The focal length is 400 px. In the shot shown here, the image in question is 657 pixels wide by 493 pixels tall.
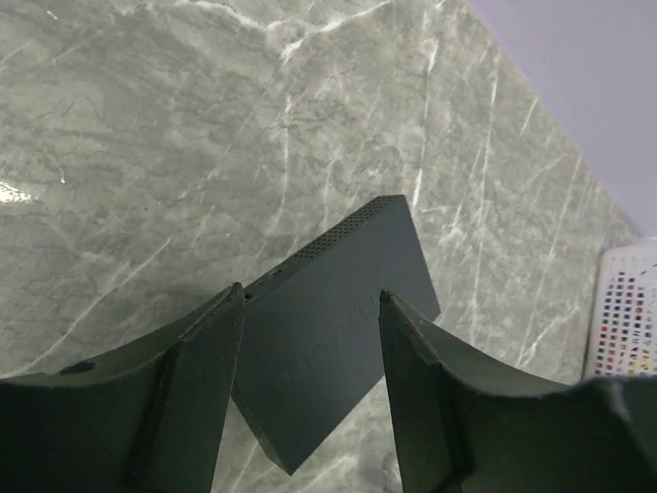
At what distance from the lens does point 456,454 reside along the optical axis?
0.209ft

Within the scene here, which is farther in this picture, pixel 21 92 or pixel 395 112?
pixel 395 112

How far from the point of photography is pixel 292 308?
21.7 cm

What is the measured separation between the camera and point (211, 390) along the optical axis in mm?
110

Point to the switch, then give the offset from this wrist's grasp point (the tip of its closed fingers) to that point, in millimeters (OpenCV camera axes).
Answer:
(339, 298), offset (13, 11, 89)

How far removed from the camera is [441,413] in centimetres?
7.1

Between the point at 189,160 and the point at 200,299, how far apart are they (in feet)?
0.235

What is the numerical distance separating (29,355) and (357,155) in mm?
213

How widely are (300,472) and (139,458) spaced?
21.7 cm

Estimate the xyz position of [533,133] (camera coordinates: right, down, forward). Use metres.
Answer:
(0.232, -0.131, 0.449)

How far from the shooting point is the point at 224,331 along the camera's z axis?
0.399 ft

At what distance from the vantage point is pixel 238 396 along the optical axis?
20.4 cm

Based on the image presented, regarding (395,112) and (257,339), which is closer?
(257,339)

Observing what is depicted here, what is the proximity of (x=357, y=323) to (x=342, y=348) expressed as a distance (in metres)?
0.019

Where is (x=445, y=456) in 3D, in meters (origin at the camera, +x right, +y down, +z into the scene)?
(0.020, 0.036, 0.069)

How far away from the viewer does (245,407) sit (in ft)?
0.670

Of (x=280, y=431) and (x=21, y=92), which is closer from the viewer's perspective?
(x=21, y=92)

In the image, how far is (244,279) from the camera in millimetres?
227
